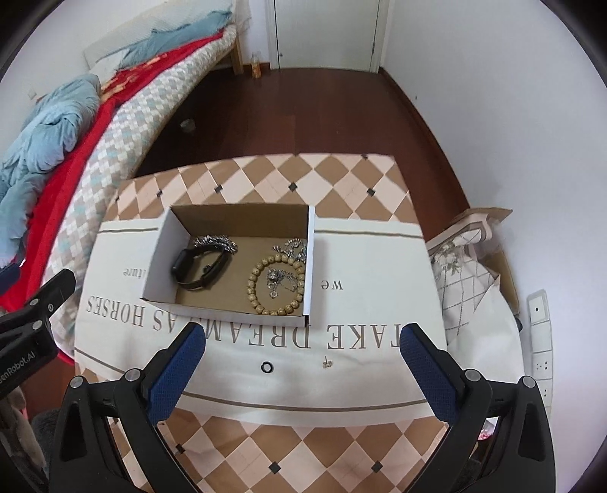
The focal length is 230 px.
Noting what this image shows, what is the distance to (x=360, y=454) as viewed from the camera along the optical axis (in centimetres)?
19.4

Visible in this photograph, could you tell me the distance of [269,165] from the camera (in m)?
0.368

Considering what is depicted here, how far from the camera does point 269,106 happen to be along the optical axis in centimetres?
121.4

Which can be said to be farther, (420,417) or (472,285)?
(472,285)

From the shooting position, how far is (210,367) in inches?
9.47

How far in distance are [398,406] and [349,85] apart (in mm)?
1860

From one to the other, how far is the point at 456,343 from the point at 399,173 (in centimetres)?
45.7

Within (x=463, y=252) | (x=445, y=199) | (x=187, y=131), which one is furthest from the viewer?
(x=187, y=131)

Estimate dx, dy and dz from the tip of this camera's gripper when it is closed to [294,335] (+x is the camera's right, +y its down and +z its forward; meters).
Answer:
(-0.009, 0.053, 0.129)

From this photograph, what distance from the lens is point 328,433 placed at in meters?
0.208

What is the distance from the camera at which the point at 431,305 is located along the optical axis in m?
0.270

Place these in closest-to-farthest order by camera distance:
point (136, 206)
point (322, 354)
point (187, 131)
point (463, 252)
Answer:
1. point (322, 354)
2. point (136, 206)
3. point (463, 252)
4. point (187, 131)

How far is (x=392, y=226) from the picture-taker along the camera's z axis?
31.9cm

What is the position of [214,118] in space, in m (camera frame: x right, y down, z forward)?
(-0.534, -0.849, 1.178)

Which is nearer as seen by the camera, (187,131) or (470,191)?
(470,191)

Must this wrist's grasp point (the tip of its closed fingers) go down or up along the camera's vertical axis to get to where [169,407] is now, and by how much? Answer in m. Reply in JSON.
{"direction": "down", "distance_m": 0.021}

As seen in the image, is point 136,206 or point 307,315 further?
point 136,206

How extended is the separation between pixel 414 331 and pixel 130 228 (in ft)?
1.398

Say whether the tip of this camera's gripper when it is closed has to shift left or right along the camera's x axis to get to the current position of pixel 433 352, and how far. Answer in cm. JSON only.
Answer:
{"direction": "right", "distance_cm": 5.1}

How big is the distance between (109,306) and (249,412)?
0.264 metres

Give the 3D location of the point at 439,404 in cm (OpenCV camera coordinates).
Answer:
(5.1, 5.4, 6.3)

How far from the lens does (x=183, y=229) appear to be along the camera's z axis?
289mm

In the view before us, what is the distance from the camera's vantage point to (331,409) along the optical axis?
0.726 feet

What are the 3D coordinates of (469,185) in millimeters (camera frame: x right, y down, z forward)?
(713, -308, 773)

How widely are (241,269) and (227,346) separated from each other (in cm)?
9.9

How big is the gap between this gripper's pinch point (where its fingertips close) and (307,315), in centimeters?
7.2

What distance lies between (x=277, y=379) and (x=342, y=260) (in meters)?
0.166
